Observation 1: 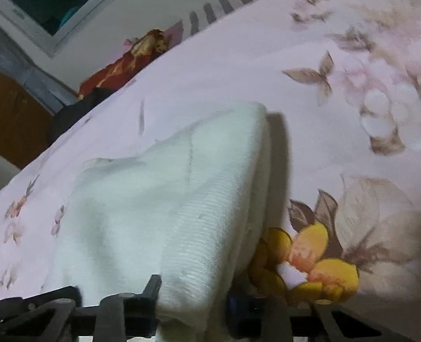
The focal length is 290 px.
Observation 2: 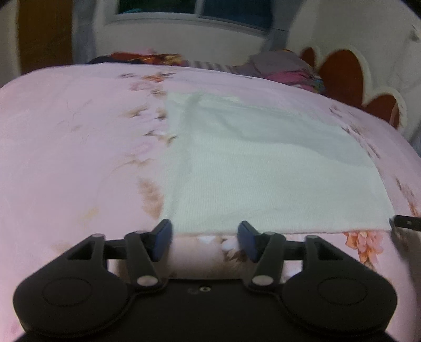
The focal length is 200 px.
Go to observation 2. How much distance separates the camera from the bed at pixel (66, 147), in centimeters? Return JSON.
{"result_cm": 20.1}
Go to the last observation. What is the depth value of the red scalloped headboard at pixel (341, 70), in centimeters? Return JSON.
{"result_cm": 111.3}
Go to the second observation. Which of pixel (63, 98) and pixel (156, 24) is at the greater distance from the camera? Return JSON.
{"result": "pixel (156, 24)"}
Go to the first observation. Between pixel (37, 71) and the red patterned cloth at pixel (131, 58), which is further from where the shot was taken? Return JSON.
{"result": "pixel (37, 71)"}
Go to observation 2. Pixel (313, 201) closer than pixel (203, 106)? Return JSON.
{"result": true}
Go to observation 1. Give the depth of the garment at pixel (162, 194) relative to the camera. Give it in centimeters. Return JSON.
{"result_cm": 17.5}
